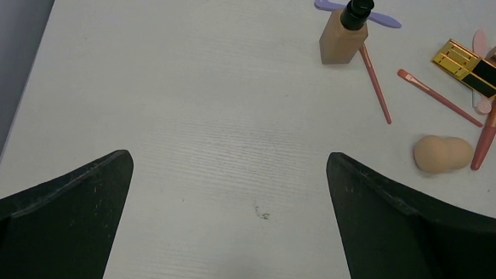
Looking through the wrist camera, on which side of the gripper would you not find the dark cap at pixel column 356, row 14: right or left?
Left
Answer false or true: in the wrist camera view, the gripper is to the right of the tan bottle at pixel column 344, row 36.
False
